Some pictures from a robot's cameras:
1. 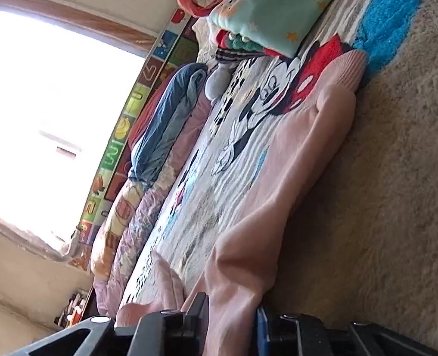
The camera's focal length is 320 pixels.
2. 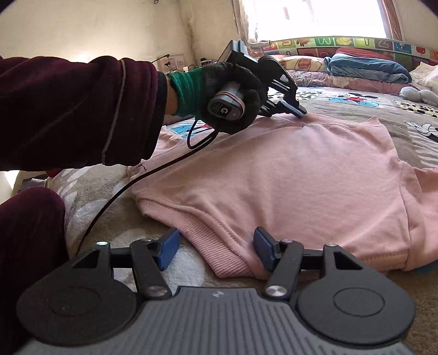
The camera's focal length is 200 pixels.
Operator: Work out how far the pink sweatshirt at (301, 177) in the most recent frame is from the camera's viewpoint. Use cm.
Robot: around 19.4 centimeters
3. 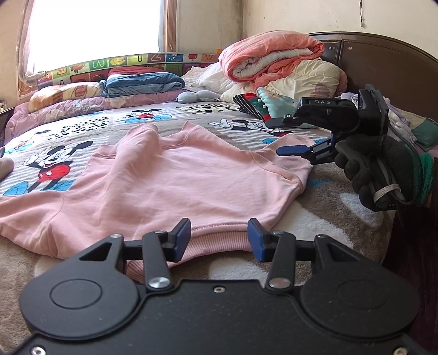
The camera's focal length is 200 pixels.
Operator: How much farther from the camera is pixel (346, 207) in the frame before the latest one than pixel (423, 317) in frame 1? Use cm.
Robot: 8.0 centimeters
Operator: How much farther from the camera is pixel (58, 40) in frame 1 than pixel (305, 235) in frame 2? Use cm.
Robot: 156.5 centimeters
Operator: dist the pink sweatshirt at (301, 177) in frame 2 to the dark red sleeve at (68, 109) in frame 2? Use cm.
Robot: around 23.8 centimeters
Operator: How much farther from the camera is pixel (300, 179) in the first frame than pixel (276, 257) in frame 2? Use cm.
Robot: 3.4 centimeters
